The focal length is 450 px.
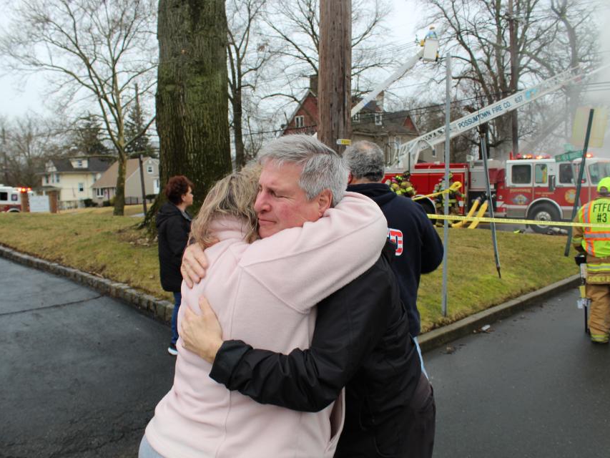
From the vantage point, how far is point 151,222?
31.5ft

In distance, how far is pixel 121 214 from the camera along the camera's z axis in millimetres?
27201

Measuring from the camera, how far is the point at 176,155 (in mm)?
8330

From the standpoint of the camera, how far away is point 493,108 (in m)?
16.6

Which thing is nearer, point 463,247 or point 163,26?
point 163,26

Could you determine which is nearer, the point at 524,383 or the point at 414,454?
the point at 414,454

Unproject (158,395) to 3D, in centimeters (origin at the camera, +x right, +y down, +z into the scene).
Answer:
(-124, 141, 386)

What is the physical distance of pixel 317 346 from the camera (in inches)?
50.4

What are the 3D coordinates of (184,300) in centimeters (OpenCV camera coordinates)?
(-39, 23, 148)

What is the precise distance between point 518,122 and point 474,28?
12630 mm

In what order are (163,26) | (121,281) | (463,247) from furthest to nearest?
(463,247) → (163,26) → (121,281)

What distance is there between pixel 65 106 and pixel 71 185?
59.2 m

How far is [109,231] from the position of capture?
1042cm

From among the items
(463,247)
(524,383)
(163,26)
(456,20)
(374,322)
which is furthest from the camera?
(456,20)

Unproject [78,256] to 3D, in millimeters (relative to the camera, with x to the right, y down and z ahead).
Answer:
(-4316, 525, 8682)

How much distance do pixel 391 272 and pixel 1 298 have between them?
7.16 meters

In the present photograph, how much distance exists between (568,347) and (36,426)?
17.4ft

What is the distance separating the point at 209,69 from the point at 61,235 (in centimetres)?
593

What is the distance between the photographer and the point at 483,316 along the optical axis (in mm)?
5940

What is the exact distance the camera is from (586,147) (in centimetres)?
1019

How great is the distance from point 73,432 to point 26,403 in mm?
708

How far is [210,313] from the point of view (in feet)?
4.40

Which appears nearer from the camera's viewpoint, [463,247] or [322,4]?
[322,4]
